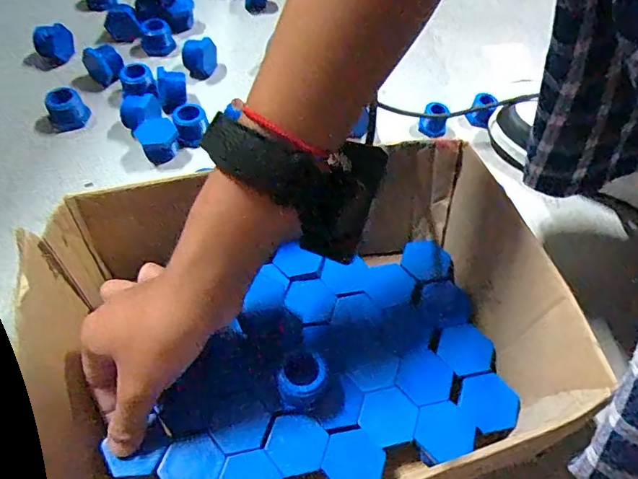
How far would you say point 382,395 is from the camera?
12.63 inches

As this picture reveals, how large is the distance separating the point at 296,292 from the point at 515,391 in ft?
0.528

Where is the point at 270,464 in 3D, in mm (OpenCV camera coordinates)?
(-29, 133, 291)

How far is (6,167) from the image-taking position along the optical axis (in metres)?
0.451

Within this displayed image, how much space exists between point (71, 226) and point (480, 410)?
29.0 centimetres

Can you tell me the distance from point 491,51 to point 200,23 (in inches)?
14.16

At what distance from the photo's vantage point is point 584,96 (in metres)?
0.299

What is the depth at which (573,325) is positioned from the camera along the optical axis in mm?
276

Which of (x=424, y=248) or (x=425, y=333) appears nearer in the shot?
(x=425, y=333)

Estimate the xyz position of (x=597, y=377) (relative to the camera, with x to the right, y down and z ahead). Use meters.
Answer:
(0.147, 0.073, 0.260)

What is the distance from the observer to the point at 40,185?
1.462ft

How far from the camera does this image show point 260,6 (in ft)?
2.053

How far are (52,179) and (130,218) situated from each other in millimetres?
174

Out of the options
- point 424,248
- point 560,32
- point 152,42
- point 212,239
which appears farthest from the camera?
point 152,42

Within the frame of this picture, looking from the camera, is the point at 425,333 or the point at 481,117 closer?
the point at 425,333

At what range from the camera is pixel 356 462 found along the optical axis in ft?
0.966

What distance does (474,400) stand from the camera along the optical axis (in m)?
0.317

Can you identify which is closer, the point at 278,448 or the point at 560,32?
the point at 560,32

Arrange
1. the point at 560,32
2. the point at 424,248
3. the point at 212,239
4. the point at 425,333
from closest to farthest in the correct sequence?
the point at 212,239, the point at 560,32, the point at 425,333, the point at 424,248

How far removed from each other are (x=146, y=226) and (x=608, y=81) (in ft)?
1.015

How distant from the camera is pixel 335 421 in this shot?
308mm

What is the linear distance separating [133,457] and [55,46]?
17.58 inches

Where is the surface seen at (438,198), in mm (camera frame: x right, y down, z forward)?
(92, -31, 376)
